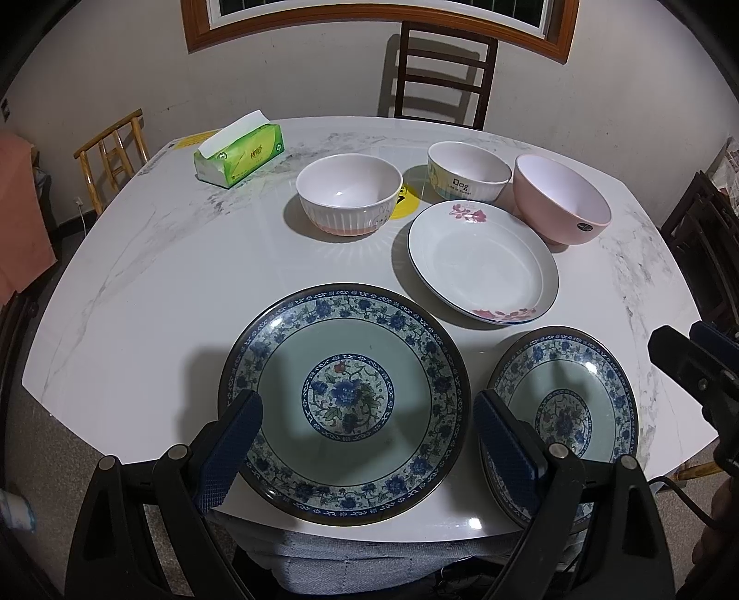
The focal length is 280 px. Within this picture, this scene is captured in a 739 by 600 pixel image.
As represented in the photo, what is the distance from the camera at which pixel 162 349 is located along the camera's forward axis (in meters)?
0.239

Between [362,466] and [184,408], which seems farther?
[184,408]

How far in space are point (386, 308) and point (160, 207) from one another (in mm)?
428

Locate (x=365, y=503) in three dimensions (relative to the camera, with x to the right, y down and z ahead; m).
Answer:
(-0.002, 0.133, 0.168)

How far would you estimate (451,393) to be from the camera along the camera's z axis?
0.685 ft

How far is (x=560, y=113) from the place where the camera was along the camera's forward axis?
2.668ft

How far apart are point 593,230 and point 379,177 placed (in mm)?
267

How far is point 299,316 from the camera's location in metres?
0.246

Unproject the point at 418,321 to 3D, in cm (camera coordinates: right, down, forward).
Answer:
(4.3, 0.7, 23.9)

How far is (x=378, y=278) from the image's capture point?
286 millimetres

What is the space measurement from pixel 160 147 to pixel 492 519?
1696mm

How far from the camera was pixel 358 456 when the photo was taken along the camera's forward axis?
194mm

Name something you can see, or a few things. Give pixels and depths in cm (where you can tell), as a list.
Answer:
- white marble table [153,277]: 28.8 cm
- green tissue box [240,157]: 35.5 cm
- white flowered plate [483,263]: 30.0 cm
- ribbed white bowl [349,194]: 33.5 cm
- pink bowl [561,203]
- wooden chair [113,157]

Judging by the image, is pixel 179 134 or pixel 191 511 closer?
pixel 191 511

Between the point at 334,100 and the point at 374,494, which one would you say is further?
the point at 334,100

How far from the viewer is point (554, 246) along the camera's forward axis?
1.068 ft

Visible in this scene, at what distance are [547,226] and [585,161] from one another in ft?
4.396

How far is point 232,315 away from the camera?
0.262 metres
